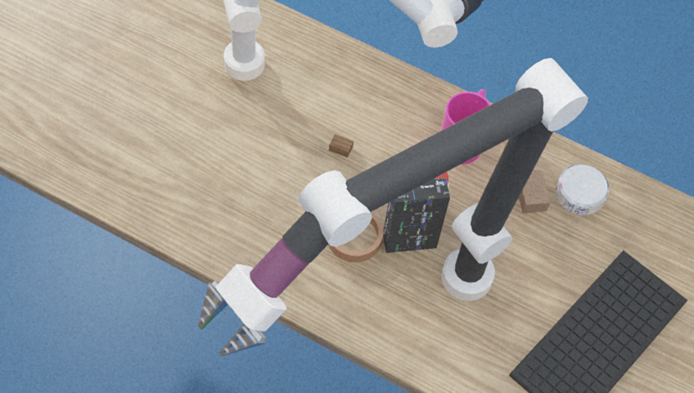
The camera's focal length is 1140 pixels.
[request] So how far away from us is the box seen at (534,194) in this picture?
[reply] 1.90 m
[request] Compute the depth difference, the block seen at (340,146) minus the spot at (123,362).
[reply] -0.81 m
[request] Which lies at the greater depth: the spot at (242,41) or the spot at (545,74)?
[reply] the spot at (242,41)
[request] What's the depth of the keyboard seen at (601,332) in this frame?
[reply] 1.80 m
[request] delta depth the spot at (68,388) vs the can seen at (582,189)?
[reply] 0.80 m
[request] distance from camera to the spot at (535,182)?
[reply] 1.92 m
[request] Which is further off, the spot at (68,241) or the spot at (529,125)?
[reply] the spot at (68,241)
